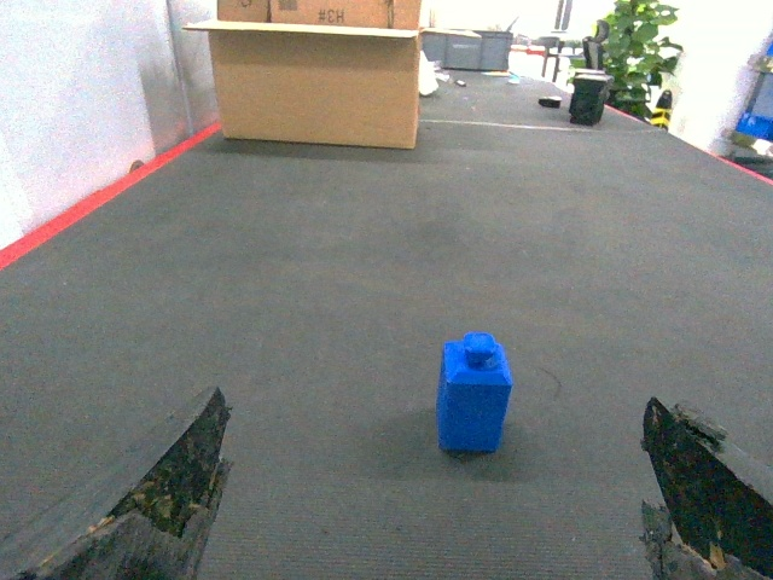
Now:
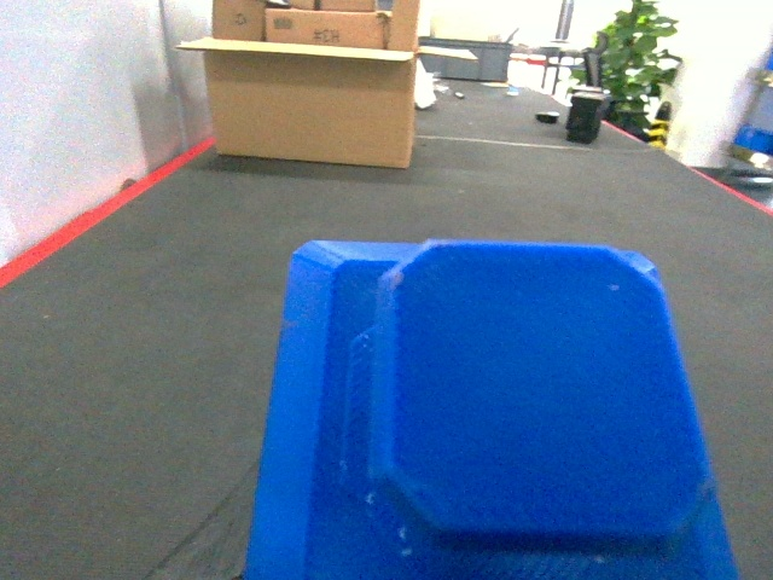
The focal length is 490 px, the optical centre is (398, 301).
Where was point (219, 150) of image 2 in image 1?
[225, 133]
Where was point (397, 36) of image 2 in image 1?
[402, 16]
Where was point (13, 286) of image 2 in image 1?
[30, 257]
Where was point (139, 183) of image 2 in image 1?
[147, 164]
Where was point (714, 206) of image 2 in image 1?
[721, 179]
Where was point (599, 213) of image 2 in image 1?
[606, 187]
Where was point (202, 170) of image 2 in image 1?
[208, 153]
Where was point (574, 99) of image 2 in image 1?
[577, 81]
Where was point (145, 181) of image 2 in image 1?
[153, 163]
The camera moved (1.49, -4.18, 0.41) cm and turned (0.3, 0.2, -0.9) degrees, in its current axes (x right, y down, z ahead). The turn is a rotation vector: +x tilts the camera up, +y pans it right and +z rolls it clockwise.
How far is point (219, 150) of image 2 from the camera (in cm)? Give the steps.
In image 1: (225, 133)
Lens distortion: small
With the camera's turn undone = (225, 133) rotated by (-0.3, -0.2, 0.9) degrees = (226, 133)
Shift in y = 133 - 150 = -17 px
Pixels from centre = 133 - 301 = -168 px
Depth = (focal length * move down - pixels from centre * move ahead) / shift = (490 * (-4.18) - (-168) * 0.41) / (-17) = (-2048.2 - (-68.88)) / (-17) = -1979.32 / (-17) = 116.4 cm
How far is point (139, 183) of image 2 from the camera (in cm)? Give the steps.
In image 1: (147, 164)
Lens distortion: small
With the camera's turn undone = (147, 164) rotated by (-0.3, -0.2, 0.9) degrees = (147, 163)
Shift in y = 163 - 183 = -20 px
Pixels from centre = 163 - 301 = -138 px
Depth = (focal length * move down - pixels from centre * move ahead) / shift = (490 * (-4.18) - (-138) * 0.41) / (-20) = (-2048.2 - (-56.58)) / (-20) = -1991.62 / (-20) = 99.6 cm
